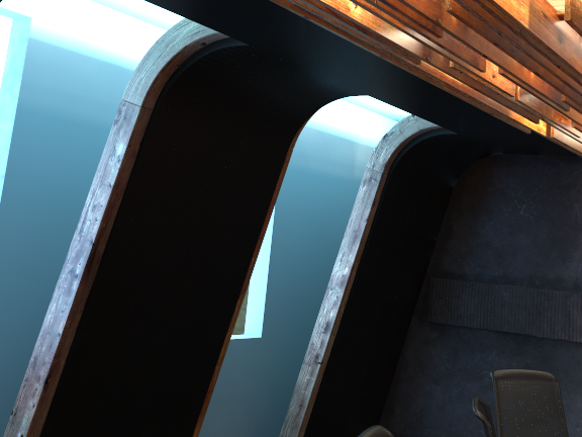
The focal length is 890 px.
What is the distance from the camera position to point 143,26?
7019 millimetres

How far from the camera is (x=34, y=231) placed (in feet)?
20.7

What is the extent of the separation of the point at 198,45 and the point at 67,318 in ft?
5.87

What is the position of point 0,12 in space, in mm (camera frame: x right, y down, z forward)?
(-2002, -1401, 5999)

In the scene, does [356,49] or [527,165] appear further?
[527,165]

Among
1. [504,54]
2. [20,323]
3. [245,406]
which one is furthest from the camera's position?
[245,406]

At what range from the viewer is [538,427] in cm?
642

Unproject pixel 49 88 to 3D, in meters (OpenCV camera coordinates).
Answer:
(-1.71, -0.91, 6.26)

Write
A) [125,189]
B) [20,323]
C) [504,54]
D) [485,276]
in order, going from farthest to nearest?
1. [485,276]
2. [20,323]
3. [125,189]
4. [504,54]

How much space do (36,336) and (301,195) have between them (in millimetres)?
3526

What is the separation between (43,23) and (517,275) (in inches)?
210

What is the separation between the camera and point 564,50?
4.16m

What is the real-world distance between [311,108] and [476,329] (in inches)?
148

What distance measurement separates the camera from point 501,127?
287 inches

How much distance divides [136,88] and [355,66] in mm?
1344

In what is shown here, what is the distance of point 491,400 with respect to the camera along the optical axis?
9190mm

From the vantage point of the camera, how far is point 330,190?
9.75m

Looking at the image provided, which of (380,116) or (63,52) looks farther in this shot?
(380,116)

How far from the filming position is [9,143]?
6041mm

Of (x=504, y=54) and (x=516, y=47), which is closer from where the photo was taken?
(x=516, y=47)

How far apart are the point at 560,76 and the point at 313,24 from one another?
135 cm

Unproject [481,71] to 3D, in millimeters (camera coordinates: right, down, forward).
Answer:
(1007, -766, 4606)

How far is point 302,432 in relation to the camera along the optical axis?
8.47 metres
